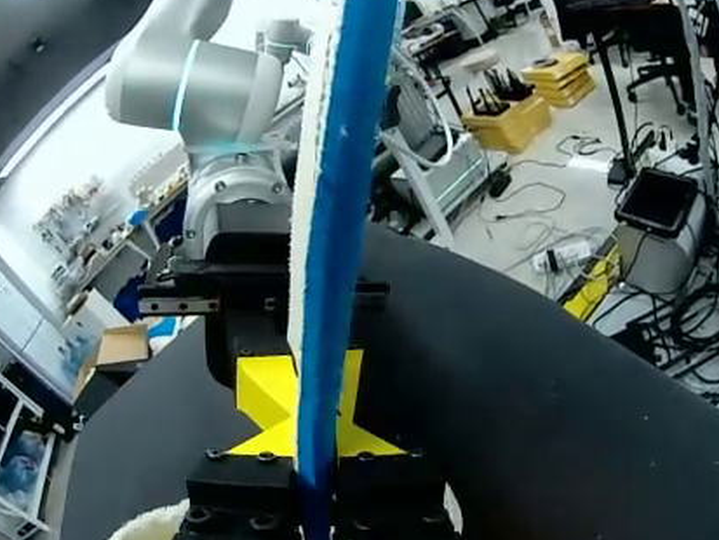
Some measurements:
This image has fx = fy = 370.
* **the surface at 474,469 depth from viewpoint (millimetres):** 195
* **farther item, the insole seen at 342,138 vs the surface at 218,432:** surface at 218,432
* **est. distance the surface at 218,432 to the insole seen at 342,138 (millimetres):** 370
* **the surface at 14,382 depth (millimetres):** 2176
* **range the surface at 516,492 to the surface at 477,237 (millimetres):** 1519
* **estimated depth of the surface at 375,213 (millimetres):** 2014
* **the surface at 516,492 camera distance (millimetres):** 170
